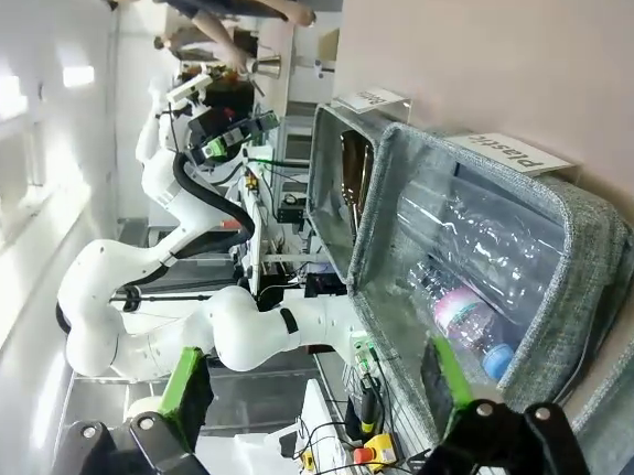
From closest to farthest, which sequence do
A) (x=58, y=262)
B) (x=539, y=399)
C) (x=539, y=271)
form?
(x=539, y=399), (x=539, y=271), (x=58, y=262)

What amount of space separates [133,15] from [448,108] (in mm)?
4997

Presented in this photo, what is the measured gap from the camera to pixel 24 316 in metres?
2.32

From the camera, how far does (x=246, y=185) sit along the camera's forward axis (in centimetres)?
258.6

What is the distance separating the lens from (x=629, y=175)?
0.765 ft

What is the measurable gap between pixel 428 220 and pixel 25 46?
3.34 meters

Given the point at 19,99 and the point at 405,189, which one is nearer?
the point at 405,189

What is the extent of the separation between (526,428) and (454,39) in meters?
0.47

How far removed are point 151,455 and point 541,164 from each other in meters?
0.31

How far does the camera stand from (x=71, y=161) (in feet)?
11.12

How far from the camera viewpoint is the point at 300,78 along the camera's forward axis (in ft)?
6.88

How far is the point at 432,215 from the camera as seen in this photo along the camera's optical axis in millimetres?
474

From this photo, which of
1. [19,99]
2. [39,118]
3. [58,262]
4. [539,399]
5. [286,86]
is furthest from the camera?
[58,262]

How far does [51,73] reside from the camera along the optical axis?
2797 millimetres

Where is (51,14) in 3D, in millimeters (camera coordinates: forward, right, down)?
(2612, -2351, -2014)

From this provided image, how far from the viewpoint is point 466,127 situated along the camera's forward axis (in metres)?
0.43

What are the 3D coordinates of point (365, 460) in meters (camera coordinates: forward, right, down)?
(0.825, 0.116, 0.515)

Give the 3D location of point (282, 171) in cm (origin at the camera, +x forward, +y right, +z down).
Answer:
(219.9, -18.9, -36.8)

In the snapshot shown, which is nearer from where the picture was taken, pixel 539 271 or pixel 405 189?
pixel 539 271

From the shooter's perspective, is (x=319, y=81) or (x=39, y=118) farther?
(x=39, y=118)

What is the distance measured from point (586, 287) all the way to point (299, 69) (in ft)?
6.95

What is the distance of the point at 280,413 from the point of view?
338.2 cm

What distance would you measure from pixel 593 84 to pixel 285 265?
7.383ft
